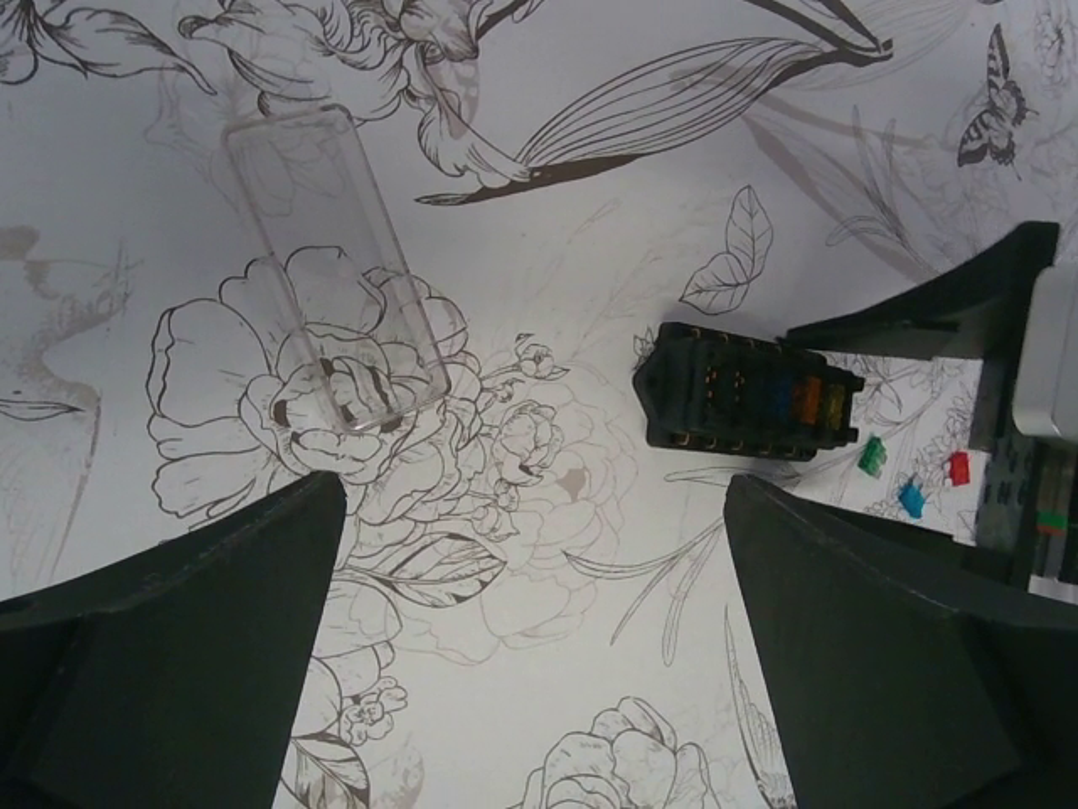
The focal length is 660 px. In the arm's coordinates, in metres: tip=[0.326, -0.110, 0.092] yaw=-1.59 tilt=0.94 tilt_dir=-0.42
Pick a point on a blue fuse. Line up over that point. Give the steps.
Blue fuse: pixel (912, 498)
Going straight down, the gripper lands at: (401, 449)
Gap right in the image ≈ 0.286 m
Gap up in the image ≈ -0.041 m
Image right, in the arm's axes = (cos(yaw), sin(yaw)) = (cos(-1.59), sin(-1.59)) = (-0.019, -1.000)
Image up, in the arm's axes = (-sin(yaw), cos(yaw)) = (1.000, -0.019)
Move = gap right * image right + gap up * image up = 0.286 * (-0.019, -1.000) + (-0.041) * (1.000, -0.019) = (-0.046, -0.285) m
Goal = tip + move = (0.326, -0.110) + (-0.046, -0.285) = (0.280, -0.395) m
Distance to move = sqrt((-0.046)^2 + (-0.285)^2) = 0.289 m
Lined up before moving (within 0.02 m)? 0.289 >= 0.02, so no
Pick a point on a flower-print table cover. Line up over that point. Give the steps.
Flower-print table cover: pixel (600, 169)
Going straight down, the gripper lands at: (401, 449)
Gap right in the image ≈ 0.080 m
Gap up in the image ≈ 0.108 m
Image right, in the arm's axes = (cos(yaw), sin(yaw)) = (cos(-1.59), sin(-1.59)) = (-0.019, -1.000)
Image up, in the arm's axes = (-sin(yaw), cos(yaw)) = (1.000, -0.019)
Move = gap right * image right + gap up * image up = 0.080 * (-0.019, -1.000) + 0.108 * (1.000, -0.019) = (0.106, -0.082) m
Goal = tip + move = (0.326, -0.110) + (0.106, -0.082) = (0.432, -0.192) m
Distance to move = sqrt(0.106^2 + (-0.082)^2) = 0.134 m
Lined up before moving (within 0.02 m)? 0.134 >= 0.02, so no
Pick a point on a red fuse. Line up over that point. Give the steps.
Red fuse: pixel (960, 462)
Going straight down, the gripper lands at: (401, 449)
Gap right in the image ≈ 0.331 m
Gap up in the image ≈ -0.023 m
Image right, in the arm's axes = (cos(yaw), sin(yaw)) = (cos(-1.59), sin(-1.59)) = (-0.019, -1.000)
Image up, in the arm's axes = (-sin(yaw), cos(yaw)) = (1.000, -0.019)
Move = gap right * image right + gap up * image up = 0.331 * (-0.019, -1.000) + (-0.023) * (1.000, -0.019) = (-0.029, -0.331) m
Goal = tip + move = (0.326, -0.110) + (-0.029, -0.331) = (0.297, -0.441) m
Distance to move = sqrt((-0.029)^2 + (-0.331)^2) = 0.332 m
Lined up before moving (within 0.02 m)? 0.332 >= 0.02, so no
